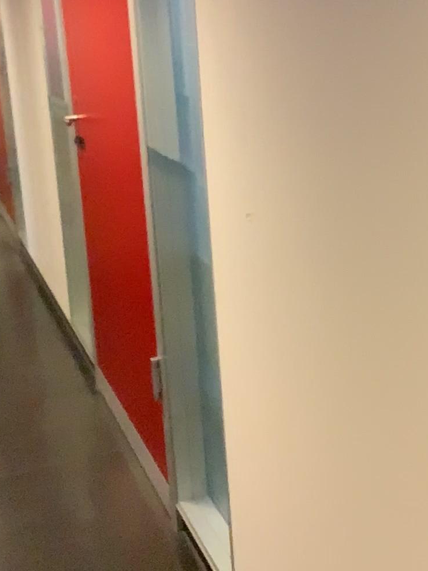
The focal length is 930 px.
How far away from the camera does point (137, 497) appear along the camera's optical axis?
2.81 m

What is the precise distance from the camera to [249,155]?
5.49 feet

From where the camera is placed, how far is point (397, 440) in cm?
132

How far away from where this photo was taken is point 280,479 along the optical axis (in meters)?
1.79

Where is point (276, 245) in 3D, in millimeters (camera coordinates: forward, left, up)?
(1621, -108, 69)

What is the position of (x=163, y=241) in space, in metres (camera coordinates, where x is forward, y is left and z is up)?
(2.47, 0.13, 0.12)

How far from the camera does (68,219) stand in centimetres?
392

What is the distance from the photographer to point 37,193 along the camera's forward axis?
431cm

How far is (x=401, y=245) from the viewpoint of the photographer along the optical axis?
1.20 metres

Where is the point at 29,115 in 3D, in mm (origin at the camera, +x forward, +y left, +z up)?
(4142, 843, 769)

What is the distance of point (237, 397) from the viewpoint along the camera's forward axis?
199 centimetres

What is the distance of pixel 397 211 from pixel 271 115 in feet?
1.34

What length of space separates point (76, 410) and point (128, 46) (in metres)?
1.45

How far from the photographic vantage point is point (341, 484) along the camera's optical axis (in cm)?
153
